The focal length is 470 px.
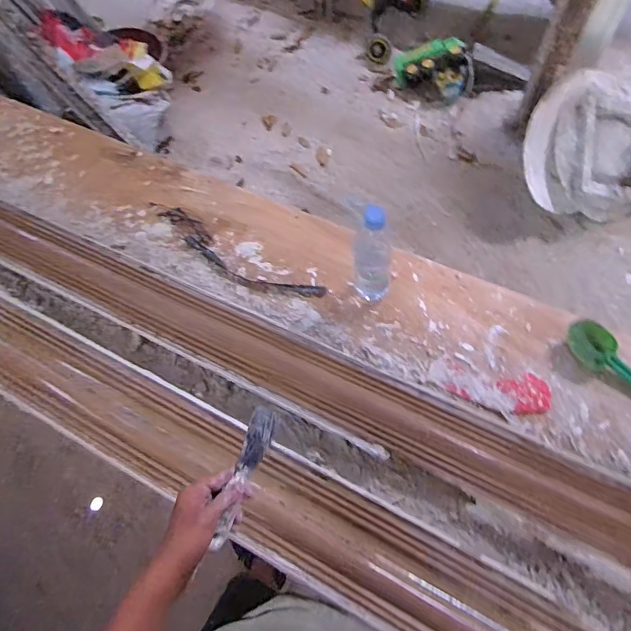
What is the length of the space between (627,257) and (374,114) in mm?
1293

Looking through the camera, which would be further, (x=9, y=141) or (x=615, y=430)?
(x=9, y=141)

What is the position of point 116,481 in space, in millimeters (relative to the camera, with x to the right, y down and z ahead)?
(-691, 576, 1615)

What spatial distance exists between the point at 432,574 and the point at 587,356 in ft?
1.45

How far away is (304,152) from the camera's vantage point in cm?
224.6

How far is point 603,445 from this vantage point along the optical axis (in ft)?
2.47

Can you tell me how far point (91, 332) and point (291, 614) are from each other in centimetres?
66.7

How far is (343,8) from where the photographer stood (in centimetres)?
248.5

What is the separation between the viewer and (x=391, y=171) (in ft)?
7.00

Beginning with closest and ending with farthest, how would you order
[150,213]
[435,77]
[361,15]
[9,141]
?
[150,213] → [9,141] → [435,77] → [361,15]

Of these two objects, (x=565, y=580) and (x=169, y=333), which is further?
(x=169, y=333)

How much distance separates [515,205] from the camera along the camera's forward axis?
1.90 metres

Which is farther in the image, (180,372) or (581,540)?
(180,372)

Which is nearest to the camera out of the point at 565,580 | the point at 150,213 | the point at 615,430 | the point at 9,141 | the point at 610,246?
the point at 565,580

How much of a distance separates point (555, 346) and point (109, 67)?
2.37 meters

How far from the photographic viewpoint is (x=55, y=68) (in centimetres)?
180.3

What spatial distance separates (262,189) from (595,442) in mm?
1747

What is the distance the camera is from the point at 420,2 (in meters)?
2.42

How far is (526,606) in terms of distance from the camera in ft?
2.08

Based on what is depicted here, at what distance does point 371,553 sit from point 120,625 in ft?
1.18

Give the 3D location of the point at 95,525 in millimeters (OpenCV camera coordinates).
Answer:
(-745, 712, 1574)

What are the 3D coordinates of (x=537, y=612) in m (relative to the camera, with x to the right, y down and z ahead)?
(0.299, 0.401, 0.627)

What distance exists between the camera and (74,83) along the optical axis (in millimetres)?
1912
